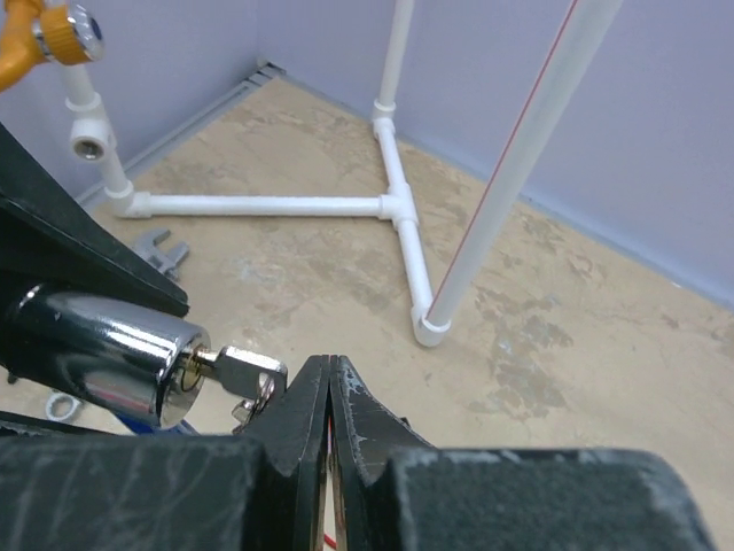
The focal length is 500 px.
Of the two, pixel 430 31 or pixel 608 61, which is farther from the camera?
pixel 430 31

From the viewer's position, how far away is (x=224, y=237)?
0.634 m

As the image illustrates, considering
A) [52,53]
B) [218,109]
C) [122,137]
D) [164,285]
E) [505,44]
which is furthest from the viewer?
[218,109]

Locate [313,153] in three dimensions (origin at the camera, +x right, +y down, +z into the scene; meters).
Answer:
(-0.082, -0.183, 0.747)

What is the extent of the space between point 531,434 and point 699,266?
37.2 cm

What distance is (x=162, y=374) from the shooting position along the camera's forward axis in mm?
99

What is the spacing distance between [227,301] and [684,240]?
61.2cm

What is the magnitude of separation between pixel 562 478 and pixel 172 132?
0.814m

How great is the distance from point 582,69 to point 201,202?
471 millimetres

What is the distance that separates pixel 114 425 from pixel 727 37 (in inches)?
29.01

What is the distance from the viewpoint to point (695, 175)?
63.8 centimetres

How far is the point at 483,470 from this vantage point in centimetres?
3.2

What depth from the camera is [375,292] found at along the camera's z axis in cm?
62.2

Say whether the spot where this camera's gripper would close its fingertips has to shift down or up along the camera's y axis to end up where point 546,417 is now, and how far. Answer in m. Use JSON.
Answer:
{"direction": "down", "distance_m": 0.129}

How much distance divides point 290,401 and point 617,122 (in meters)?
0.672

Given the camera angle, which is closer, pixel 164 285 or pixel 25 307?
pixel 25 307

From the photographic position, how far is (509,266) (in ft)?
2.234

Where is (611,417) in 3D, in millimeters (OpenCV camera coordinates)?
(275, 160, 577)

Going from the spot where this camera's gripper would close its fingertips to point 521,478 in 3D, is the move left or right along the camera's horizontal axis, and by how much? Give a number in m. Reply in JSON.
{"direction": "right", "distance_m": 0.022}

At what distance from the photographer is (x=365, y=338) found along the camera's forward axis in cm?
58.2

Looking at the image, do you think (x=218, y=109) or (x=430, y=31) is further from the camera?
(x=218, y=109)

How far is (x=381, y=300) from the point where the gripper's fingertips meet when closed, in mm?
471

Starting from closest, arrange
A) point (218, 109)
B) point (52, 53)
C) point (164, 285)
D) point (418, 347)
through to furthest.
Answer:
point (164, 285), point (52, 53), point (418, 347), point (218, 109)

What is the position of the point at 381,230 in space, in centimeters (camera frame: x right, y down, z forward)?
(1.8, -6.1, 68.3)

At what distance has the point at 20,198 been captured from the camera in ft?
0.344

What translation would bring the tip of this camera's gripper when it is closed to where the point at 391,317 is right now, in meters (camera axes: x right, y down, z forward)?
(0.040, 0.022, 0.458)

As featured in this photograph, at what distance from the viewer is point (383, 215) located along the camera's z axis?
675mm
